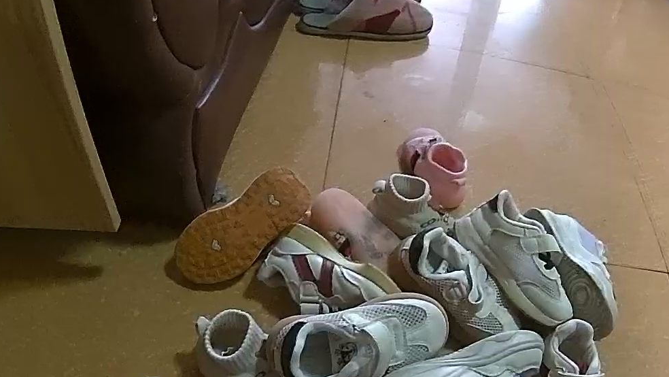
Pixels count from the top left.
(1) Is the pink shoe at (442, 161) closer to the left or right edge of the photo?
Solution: right
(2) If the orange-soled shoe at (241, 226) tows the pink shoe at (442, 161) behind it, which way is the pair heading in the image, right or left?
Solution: left
